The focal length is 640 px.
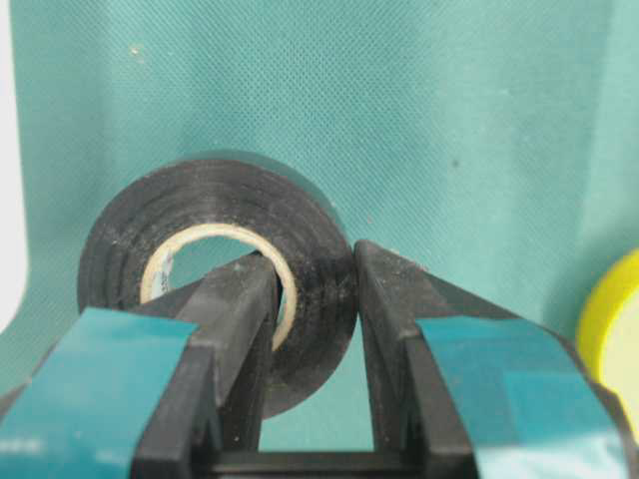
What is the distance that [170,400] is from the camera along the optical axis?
7.3 cm

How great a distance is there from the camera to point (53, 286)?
212 mm

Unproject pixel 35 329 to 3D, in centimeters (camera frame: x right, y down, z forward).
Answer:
(-9.3, 3.2, 21.5)

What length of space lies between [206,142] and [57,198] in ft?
0.170

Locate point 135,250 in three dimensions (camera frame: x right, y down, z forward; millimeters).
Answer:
(-38, 4, 139)

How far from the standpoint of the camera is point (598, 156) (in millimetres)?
203

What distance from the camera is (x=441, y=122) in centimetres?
20.0

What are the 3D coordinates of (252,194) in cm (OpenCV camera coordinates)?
(-1.2, -0.9, 13.7)

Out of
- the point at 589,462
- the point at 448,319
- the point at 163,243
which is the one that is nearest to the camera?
the point at 589,462

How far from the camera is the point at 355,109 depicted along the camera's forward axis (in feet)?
0.651

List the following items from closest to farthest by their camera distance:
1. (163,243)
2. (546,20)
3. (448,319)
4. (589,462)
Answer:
(589,462), (448,319), (163,243), (546,20)

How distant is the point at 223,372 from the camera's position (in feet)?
0.291

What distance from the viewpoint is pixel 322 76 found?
0.642ft

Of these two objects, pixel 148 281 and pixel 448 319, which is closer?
pixel 448 319

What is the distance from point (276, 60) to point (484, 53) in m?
0.064

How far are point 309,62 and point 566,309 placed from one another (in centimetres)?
12.0

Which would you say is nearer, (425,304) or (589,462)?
(589,462)

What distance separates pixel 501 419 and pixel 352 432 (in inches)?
6.46

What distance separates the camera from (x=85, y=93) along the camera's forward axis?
0.196 meters

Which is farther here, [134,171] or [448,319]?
[134,171]

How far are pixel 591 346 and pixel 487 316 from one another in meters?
0.124

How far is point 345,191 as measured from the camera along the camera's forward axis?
205 millimetres

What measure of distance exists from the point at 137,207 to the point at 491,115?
11.7cm
